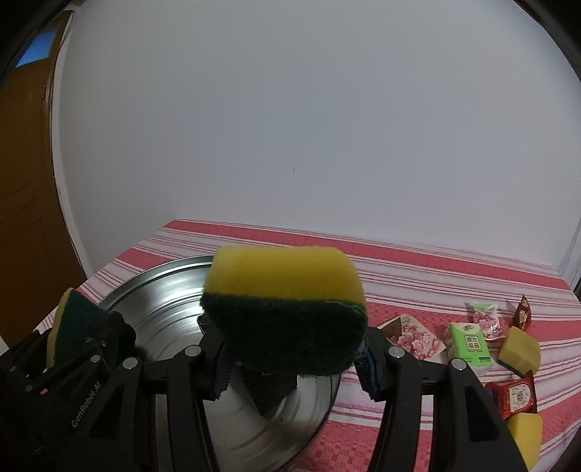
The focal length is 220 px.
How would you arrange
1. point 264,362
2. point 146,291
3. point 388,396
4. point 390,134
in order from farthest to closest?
point 390,134 → point 146,291 → point 264,362 → point 388,396

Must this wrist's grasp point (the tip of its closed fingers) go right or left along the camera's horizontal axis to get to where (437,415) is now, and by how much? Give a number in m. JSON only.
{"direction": "right", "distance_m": 0.052}

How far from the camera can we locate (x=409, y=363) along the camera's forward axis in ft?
0.22

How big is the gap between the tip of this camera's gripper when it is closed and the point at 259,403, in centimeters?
10.7

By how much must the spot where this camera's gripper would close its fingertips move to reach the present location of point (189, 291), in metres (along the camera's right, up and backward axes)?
(-0.151, -0.016, -0.171)

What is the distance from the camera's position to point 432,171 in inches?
15.21

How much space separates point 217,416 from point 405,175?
513 mm

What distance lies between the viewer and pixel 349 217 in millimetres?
498

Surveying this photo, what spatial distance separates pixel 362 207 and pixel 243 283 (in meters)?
0.45

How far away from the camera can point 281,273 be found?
0.240 ft

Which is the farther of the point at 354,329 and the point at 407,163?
the point at 407,163

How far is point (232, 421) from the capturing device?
176 millimetres

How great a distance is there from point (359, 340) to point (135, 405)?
8.0 cm

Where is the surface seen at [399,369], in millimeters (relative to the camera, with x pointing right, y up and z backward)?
(38, -41, -67)

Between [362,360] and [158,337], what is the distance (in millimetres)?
275

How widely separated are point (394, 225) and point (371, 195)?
86 millimetres

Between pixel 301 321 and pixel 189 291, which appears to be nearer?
pixel 301 321

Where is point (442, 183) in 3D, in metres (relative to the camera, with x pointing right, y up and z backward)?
(0.319, 0.154, -0.390)

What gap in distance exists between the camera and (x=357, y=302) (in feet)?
0.22

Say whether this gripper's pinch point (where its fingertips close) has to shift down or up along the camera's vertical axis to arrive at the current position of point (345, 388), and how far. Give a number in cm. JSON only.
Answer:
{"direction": "down", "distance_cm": 11.5}

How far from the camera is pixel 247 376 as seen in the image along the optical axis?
5.82 inches

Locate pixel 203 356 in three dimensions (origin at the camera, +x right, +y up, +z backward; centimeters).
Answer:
(-3.4, -3.9, -7.5)

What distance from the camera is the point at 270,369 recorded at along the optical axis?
0.304 ft

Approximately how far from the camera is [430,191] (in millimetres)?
407

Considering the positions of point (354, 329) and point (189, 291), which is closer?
point (354, 329)

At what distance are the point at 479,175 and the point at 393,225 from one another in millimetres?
245

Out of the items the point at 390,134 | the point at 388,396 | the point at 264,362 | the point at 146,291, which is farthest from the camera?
the point at 390,134
